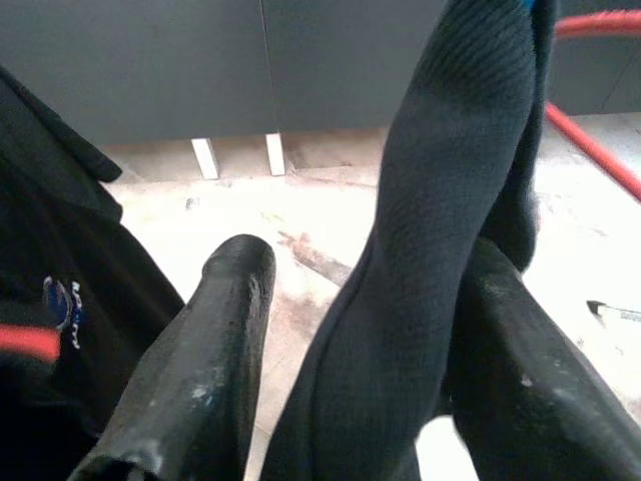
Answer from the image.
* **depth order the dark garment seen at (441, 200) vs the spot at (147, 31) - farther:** spot at (147, 31)
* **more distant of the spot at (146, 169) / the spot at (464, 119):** spot at (146, 169)
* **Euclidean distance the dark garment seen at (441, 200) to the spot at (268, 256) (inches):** 1.9
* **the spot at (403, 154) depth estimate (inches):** 2.5
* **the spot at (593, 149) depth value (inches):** 8.1
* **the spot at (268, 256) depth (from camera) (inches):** 3.8
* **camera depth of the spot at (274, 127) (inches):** 33.5
